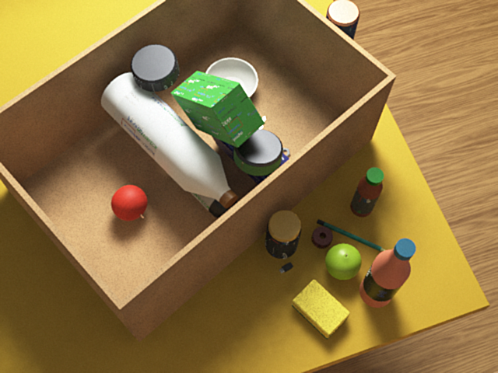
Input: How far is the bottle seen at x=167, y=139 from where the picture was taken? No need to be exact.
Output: 1.2 m
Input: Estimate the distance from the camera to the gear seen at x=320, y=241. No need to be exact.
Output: 1.2 m
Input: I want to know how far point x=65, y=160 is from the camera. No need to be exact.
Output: 1.3 m
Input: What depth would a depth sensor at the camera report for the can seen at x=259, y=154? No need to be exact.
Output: 1.1 m
